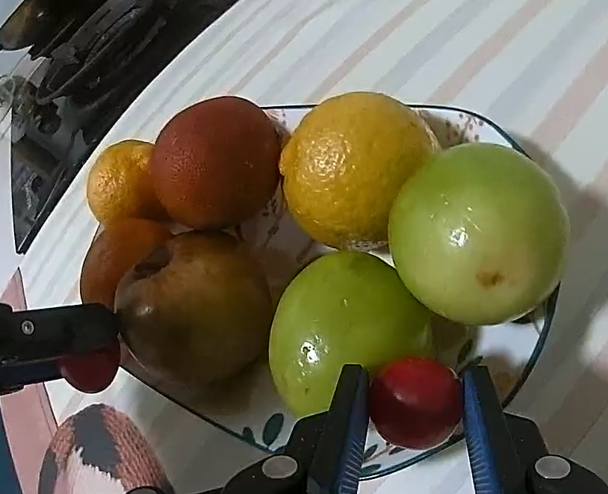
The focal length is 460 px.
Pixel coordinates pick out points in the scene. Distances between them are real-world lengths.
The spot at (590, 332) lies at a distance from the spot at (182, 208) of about 16.3 centimetres.
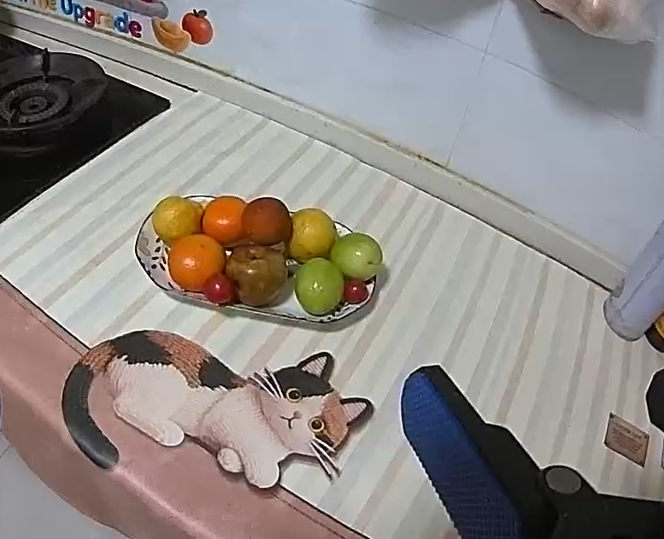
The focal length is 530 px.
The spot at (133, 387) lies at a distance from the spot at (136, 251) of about 15.8 centimetres.
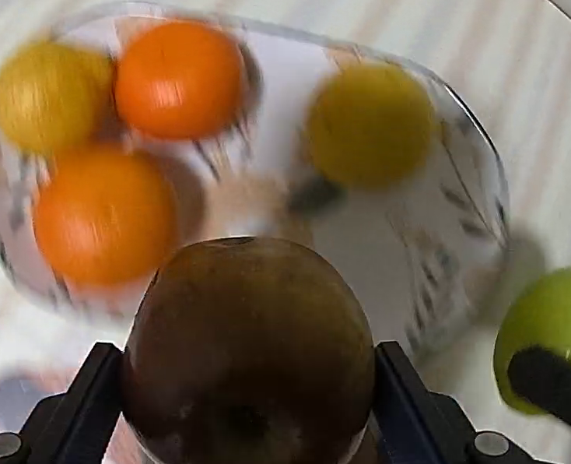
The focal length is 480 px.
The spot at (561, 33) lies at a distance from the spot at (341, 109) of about 25.4 centimetres.
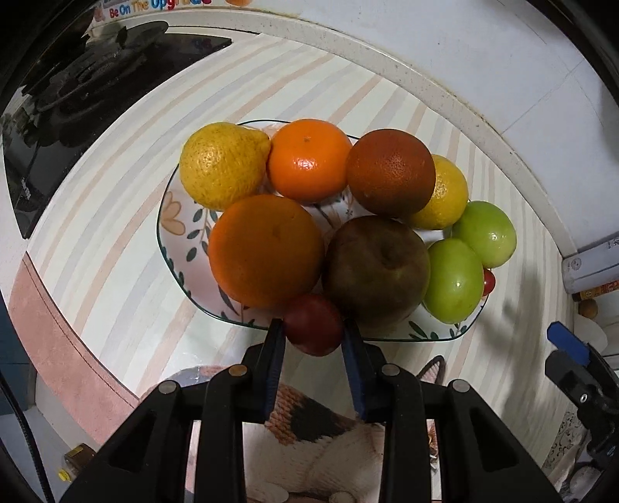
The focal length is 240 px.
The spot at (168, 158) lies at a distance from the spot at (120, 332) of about 15.3 centimetres.
